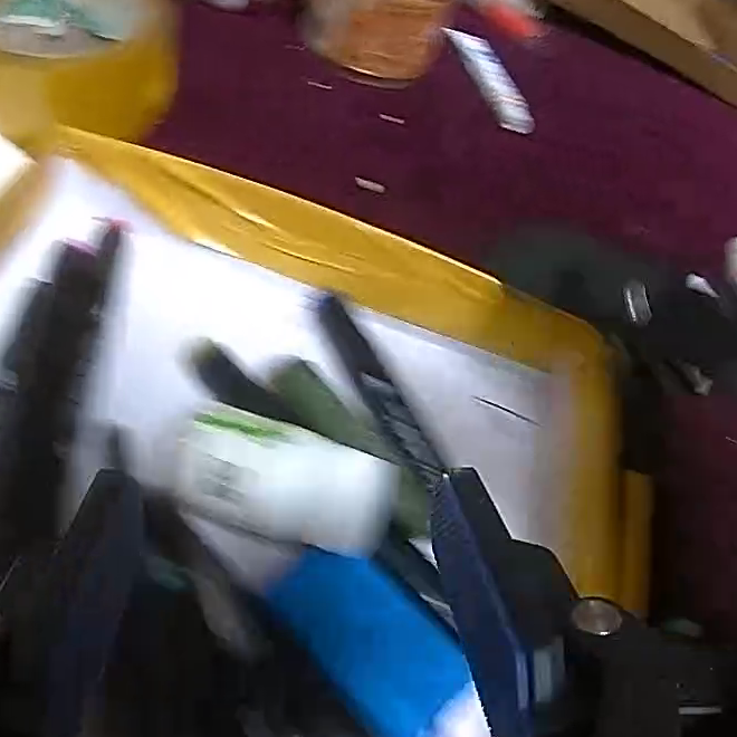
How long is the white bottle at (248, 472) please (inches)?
2.5
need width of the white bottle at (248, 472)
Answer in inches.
1.3
